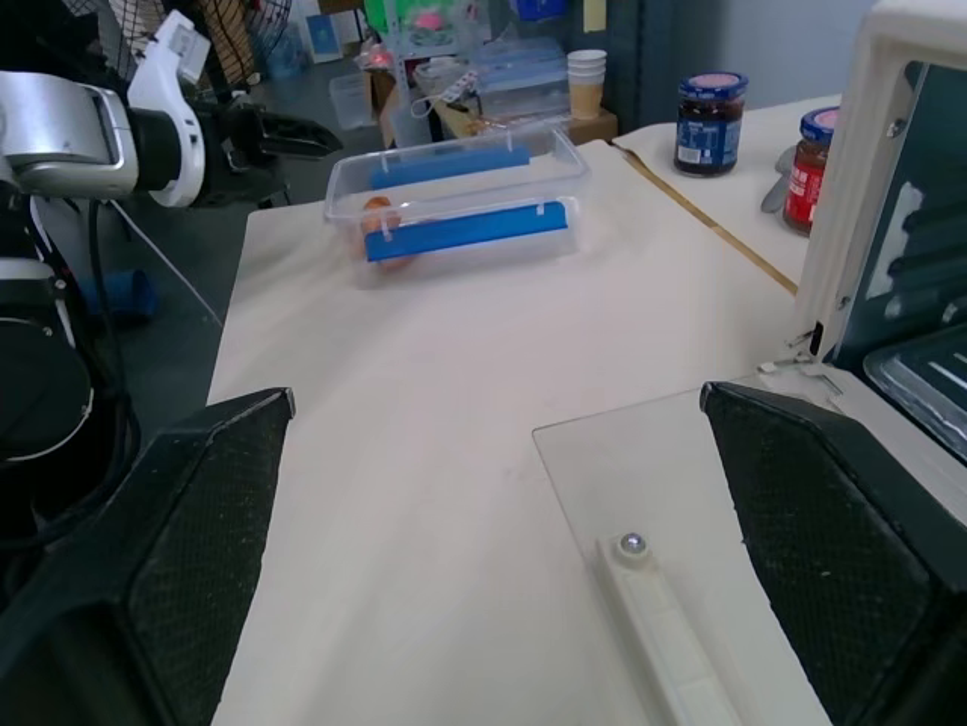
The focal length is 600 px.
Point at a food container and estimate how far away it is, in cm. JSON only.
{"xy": [505, 203], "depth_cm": 42.3}
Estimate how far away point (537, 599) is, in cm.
24.9
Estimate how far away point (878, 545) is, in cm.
6.2
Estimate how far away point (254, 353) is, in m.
0.43
